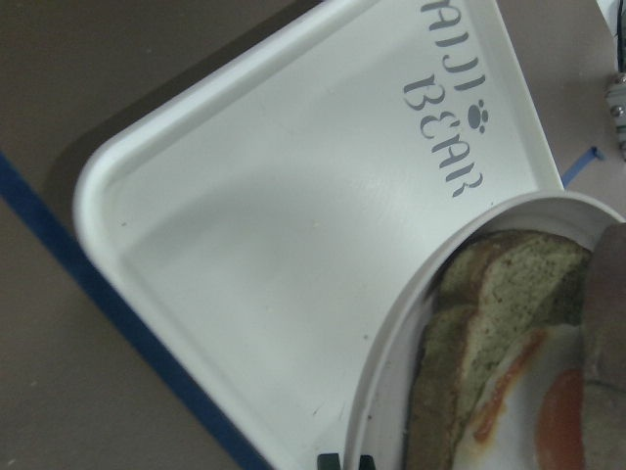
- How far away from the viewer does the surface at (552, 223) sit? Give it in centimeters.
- Approx. 20.0 centimetres
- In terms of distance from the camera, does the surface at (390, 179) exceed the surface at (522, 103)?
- No
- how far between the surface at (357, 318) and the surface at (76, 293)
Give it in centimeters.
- Approx. 14.3 centimetres
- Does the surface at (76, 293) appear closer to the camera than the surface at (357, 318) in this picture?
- Yes
